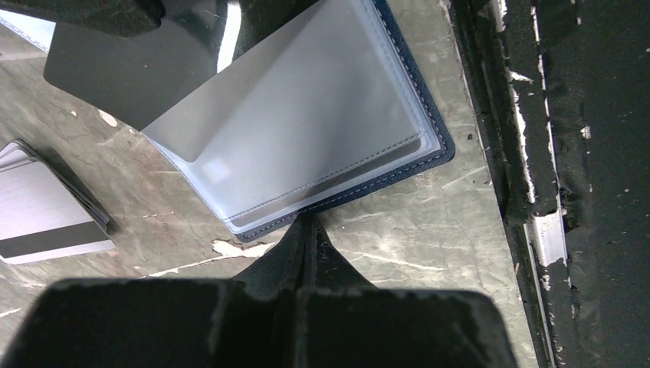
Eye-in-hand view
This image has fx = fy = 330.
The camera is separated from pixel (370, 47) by 100 mm.
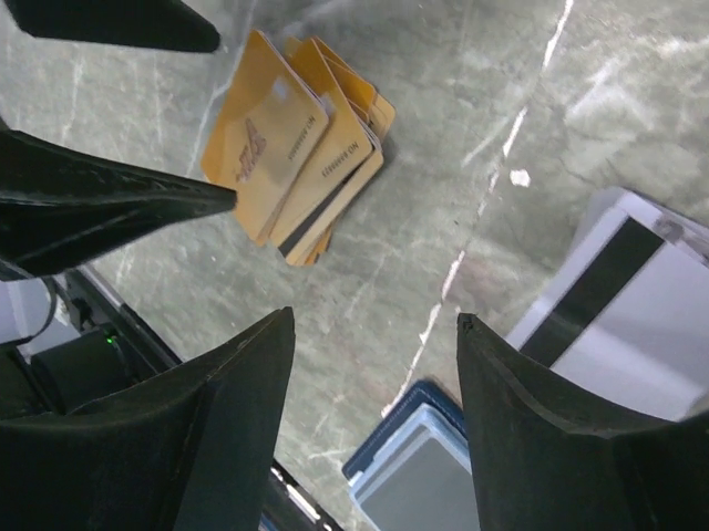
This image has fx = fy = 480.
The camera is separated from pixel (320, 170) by 211 mm.
